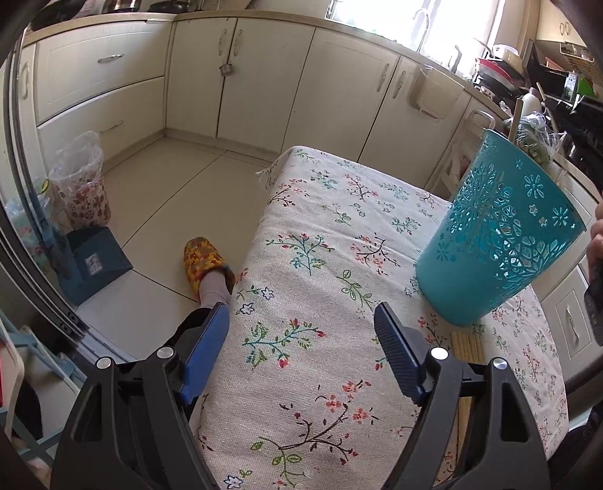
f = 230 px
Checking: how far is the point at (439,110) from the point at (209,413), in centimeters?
Somewhere around 104.4cm.
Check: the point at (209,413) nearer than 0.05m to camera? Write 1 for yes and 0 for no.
0
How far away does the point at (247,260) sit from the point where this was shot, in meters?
Roughly 0.180m from the viewpoint.
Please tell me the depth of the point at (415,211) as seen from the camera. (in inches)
Around 12.2in.
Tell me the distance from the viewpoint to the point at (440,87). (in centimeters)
The point at (440,87) sits about 60.9cm away.
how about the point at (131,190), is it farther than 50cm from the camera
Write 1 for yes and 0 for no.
1
